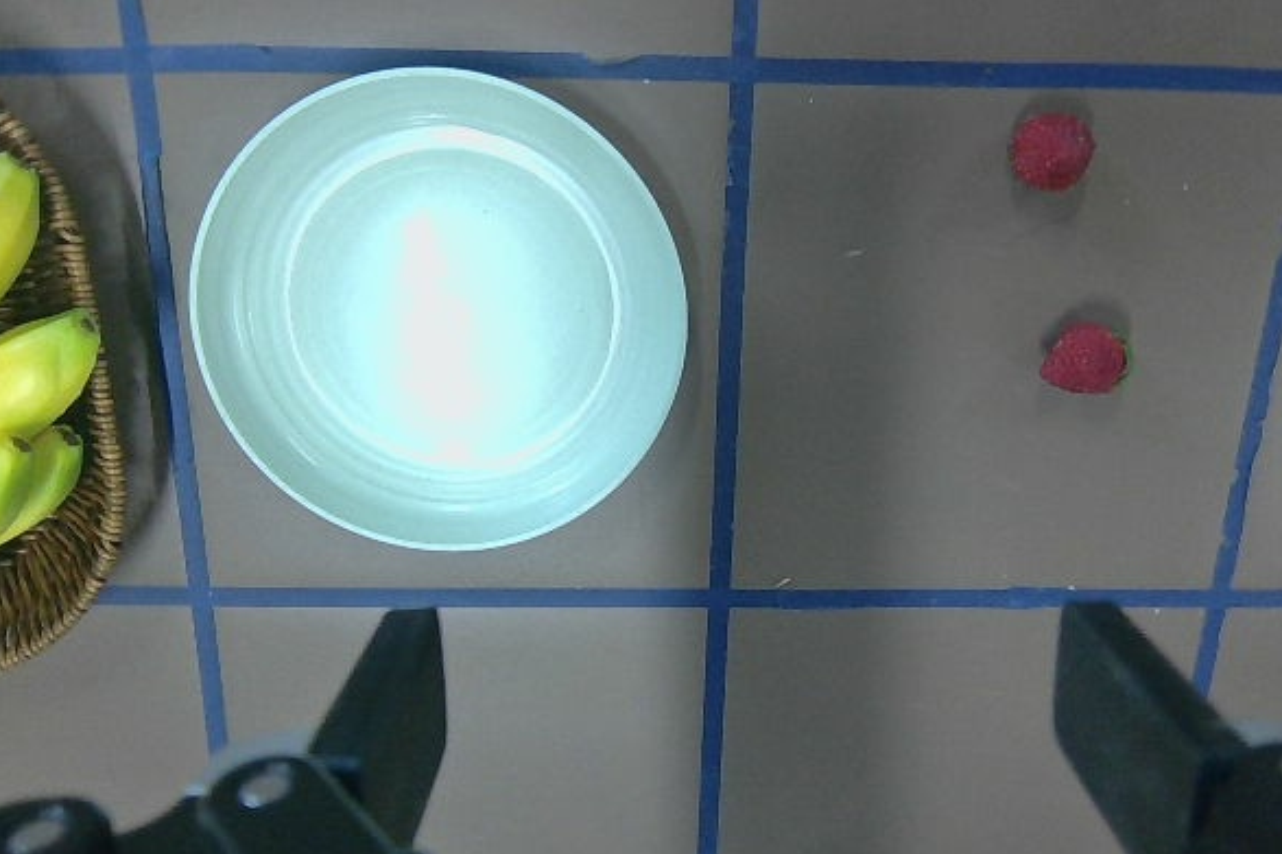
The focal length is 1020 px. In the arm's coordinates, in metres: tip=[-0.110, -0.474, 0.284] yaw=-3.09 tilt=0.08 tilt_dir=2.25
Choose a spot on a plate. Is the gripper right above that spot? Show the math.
Plate: at (442, 293)
Where the gripper would land: (685, 299)
Error right in the image ~ -0.100 m
Error up in the image ~ 0.003 m
Image right, in the arm's axes = (cos(yaw), sin(yaw)) = (cos(-3.09), sin(-3.09)) = (-0.999, -0.052)
Image up, in the arm's axes = (-sin(yaw), cos(yaw)) = (0.052, -0.999)
Move = error right * image right + error up * image up = -0.100 * (-0.999, -0.052) + 0.003 * (0.052, -0.999) = (0.100, 0.002) m
Target = tip + move = (-0.110, -0.474) + (0.100, 0.002) = (-0.010, -0.472) m
Distance to move = sqrt(0.100**2 + 0.002**2) = 0.100 m
Lined up (within 0.02 m)? 0.100 >= 0.02, so no
